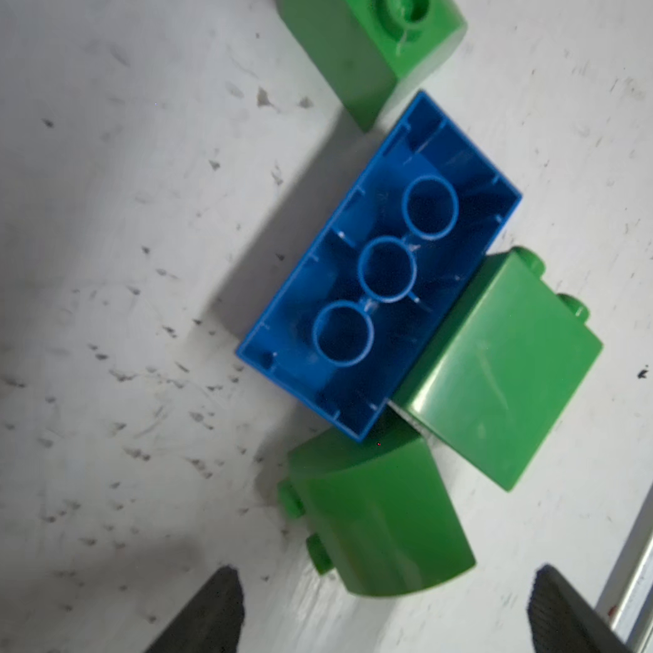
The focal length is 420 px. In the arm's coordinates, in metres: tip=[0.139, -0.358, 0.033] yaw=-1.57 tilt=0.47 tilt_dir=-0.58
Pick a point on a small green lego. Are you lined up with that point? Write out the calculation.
Small green lego: at (367, 490)
Going straight down, the gripper lands at: (380, 588)
Offset right in the picture ≈ -0.004 m
Offset up in the picture ≈ 0.023 m
Picture right, in the arm's axes = (cos(yaw), sin(yaw)) = (cos(-1.57), sin(-1.57)) = (0.001, -1.000)
Picture up, in the arm's axes = (-sin(yaw), cos(yaw)) = (1.000, 0.001)
Move = offset right × picture right + offset up × picture up = -0.004 × (0.001, -1.000) + 0.023 × (1.000, 0.001) = (0.023, 0.004) m
Target = tip + move = (0.139, -0.358) + (0.023, 0.004) = (0.162, -0.354) m
Length of the move = √(0.023² + 0.004²) = 0.023 m
Lined up (within 0.02 m)? 0.023 ≥ 0.02, so no
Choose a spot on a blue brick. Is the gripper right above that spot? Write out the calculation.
Blue brick: at (358, 308)
Going straight down, the gripper lands at: (380, 588)
Offset right in the picture ≈ -0.005 m
Offset up in the picture ≈ 0.058 m
Picture right, in the arm's axes = (cos(yaw), sin(yaw)) = (cos(-1.57), sin(-1.57)) = (0.001, -1.000)
Picture up, in the arm's axes = (-sin(yaw), cos(yaw)) = (1.000, 0.001)
Move = offset right × picture right + offset up × picture up = -0.005 × (0.001, -1.000) + 0.058 × (1.000, 0.001) = (0.058, 0.005) m
Target = tip + move = (0.139, -0.358) + (0.058, 0.005) = (0.197, -0.353) m
Length of the move = √(0.058² + 0.005²) = 0.058 m
Lined up (within 0.02 m)? 0.058 ≥ 0.02, so no
